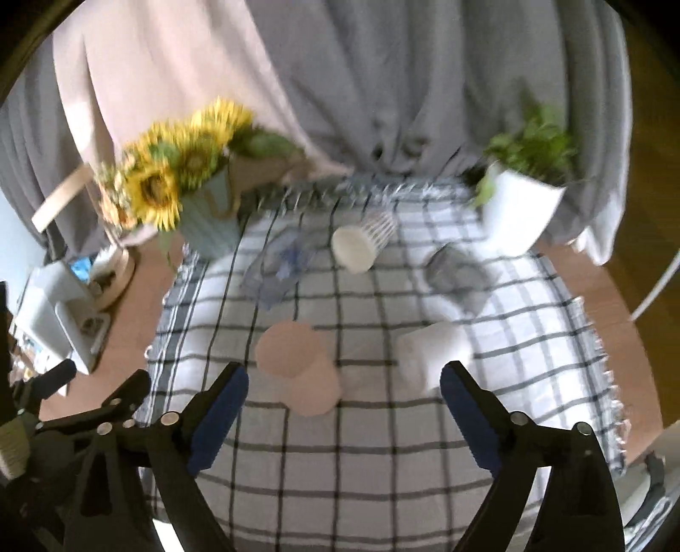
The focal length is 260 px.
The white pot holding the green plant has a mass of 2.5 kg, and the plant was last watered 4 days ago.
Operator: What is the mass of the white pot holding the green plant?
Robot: 2.5 kg
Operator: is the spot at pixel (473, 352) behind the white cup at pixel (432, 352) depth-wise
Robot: yes
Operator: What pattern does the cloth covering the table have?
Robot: The cloth has a checked pattern of dark lines on a white background.
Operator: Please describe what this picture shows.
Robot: Two dark robotic gripper arms extend over a table covered with a cloth, on which several small items are set out, with sunflowers, a leafy green plant and draped curtains behind.
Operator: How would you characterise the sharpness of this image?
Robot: Soft and somewhat blurry.
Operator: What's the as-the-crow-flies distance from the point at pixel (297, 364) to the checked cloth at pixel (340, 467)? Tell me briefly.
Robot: About 13.4 cm, straight-line.
